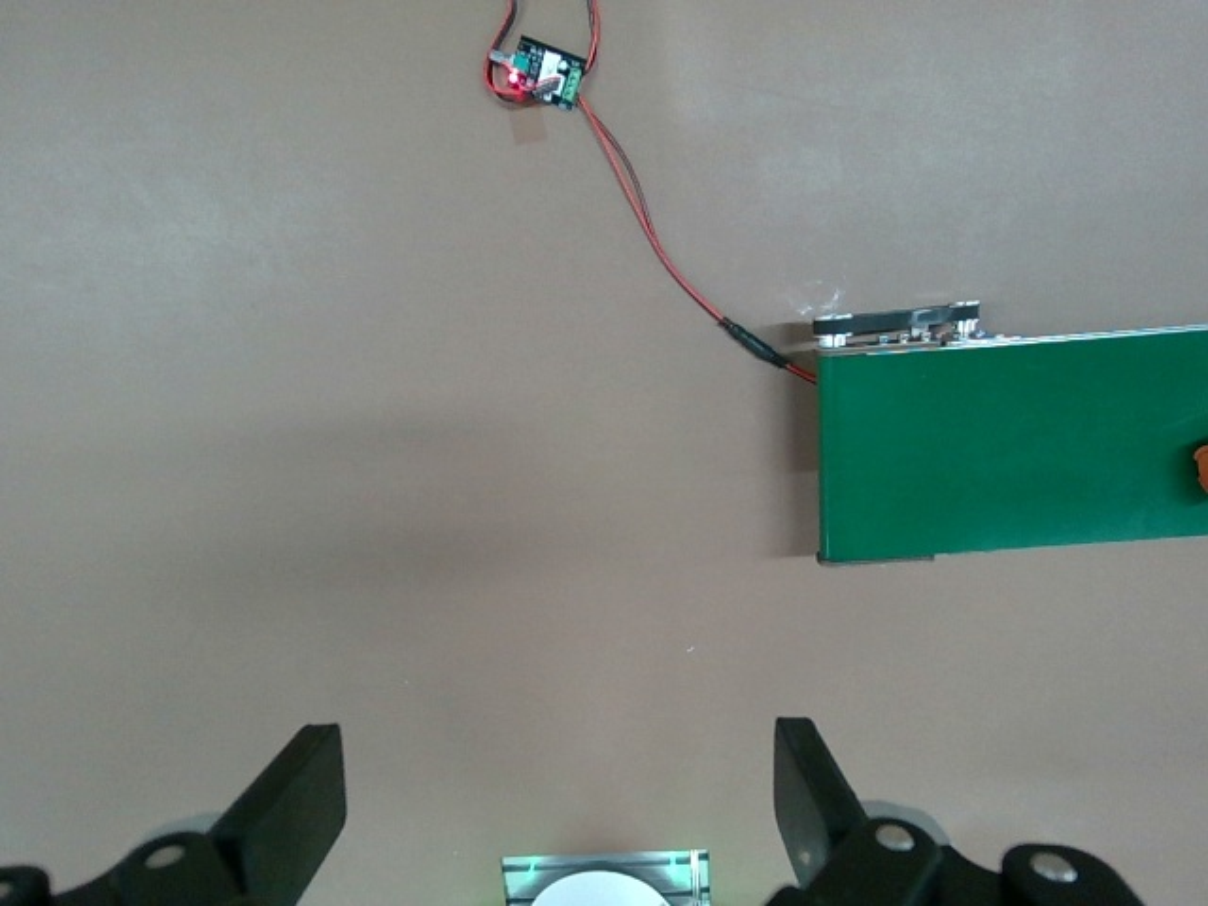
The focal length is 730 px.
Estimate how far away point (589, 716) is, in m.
0.646
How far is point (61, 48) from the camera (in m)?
0.519
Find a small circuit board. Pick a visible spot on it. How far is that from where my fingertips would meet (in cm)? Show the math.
Where the fingertips would meet: at (563, 737), depth: about 16.4 cm
Small circuit board: at (552, 74), depth: about 50.5 cm
Ahead = object depth - fingertip depth = 50.5 - 16.4 = 34.1 cm
Right of the fingertips: about -3.0 cm
Down from the fingertips: about -33.1 cm
Total distance = sqrt(ahead^2 + right^2 + down^2) = sqrt(34.1^2 + (-3.0)^2 + (-33.1)^2) = 47.6 cm
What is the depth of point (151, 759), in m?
0.669
